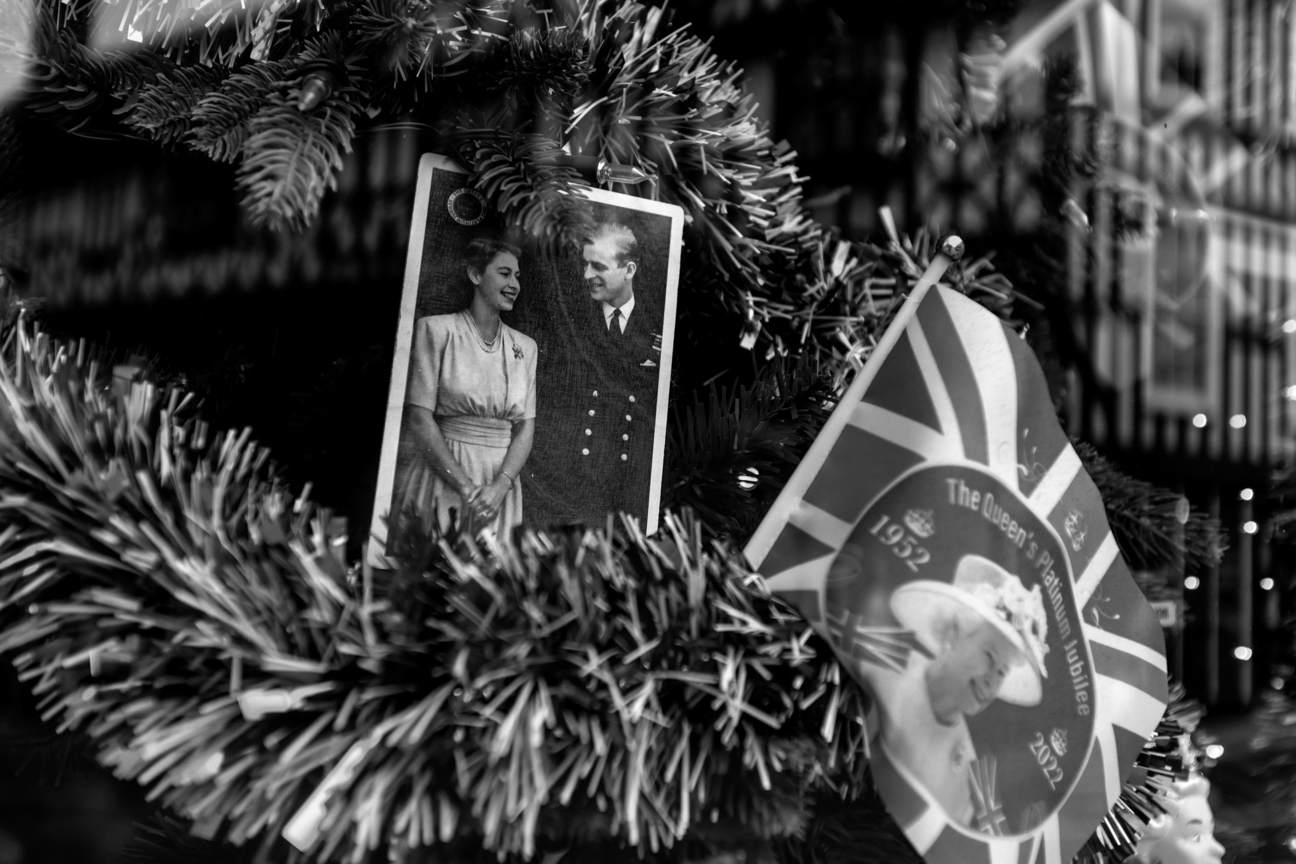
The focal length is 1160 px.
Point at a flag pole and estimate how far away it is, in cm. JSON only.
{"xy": [846, 406], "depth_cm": 40.8}
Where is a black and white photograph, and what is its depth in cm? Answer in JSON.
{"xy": [527, 364], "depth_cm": 44.4}
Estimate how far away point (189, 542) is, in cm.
36.3
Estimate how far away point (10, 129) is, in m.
0.47
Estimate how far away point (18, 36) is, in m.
0.43
